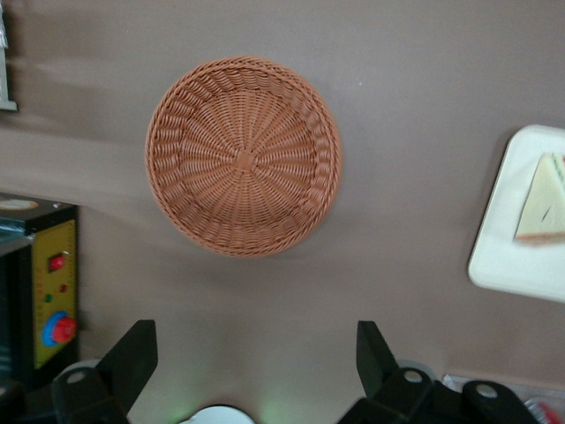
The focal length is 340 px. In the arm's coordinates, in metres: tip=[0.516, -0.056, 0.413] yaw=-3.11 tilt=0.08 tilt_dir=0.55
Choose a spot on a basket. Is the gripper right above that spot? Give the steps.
Basket: pixel (244, 150)
Spot straight below the gripper: (292, 199)
Offset right in the picture ~ -0.075 m
Offset up in the picture ~ 0.077 m
Picture right, in the arm's axes = (cos(yaw), sin(yaw)) = (cos(-3.11), sin(-3.11)) = (-1.000, -0.032)
Picture up, in the arm's axes = (-sin(yaw), cos(yaw)) = (0.032, -1.000)
Move = offset right * picture right + offset up * picture up = -0.075 * (-1.000, -0.032) + 0.077 * (0.032, -1.000) = (0.077, -0.075) m
Target = tip + move = (0.516, -0.056) + (0.077, -0.075) = (0.593, -0.131) m
Distance to move = sqrt(0.077**2 + (-0.075)**2) = 0.107 m
Lined up (within 0.02 m)? 0.107 >= 0.02, so no
